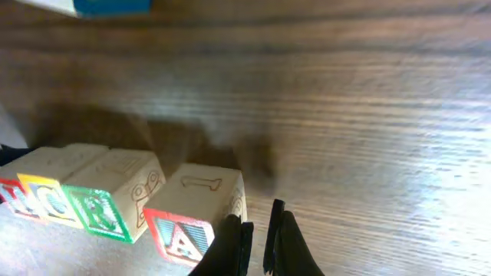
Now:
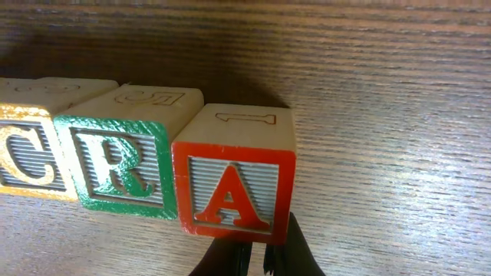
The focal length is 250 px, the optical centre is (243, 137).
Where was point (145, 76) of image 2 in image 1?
[118, 144]
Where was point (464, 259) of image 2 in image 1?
out of view
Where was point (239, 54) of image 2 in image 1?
[167, 134]
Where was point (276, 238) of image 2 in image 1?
on the gripper
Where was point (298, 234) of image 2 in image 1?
on the gripper
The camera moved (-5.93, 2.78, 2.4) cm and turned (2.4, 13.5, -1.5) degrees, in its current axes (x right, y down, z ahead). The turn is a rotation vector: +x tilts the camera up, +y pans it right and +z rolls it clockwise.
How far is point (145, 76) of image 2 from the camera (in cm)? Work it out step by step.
Same point in image 1: (118, 144)
Lens distortion: small
Corrected for the turn = (118, 144) rotated by (-2.4, -13.5, 1.5) degrees = (32, 152)
Disparity in x = 32 - 145 = -113 px
Pixels from centre = 32 - 243 = -211 px
Depth = (focal length × move right - pixels from centre × move ahead) / disparity = (250 × (-5.93) - (-211) × 2.4) / (-113) = (-1482.5 - (-506.4)) / (-113) = -976.1 / (-113) = 8.6 cm
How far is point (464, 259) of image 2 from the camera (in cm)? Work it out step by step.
Same point in image 1: out of view, so can't triangulate
Estimated depth ≈ 9.9 cm
